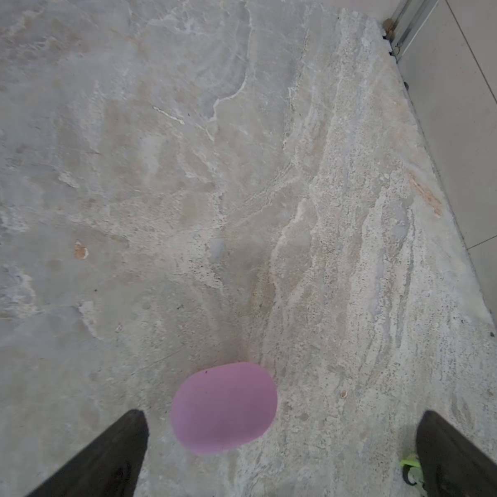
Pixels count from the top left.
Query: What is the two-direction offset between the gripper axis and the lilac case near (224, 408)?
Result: left by 3.1 centimetres and down by 5.1 centimetres
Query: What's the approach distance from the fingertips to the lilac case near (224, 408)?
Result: 4.4 centimetres
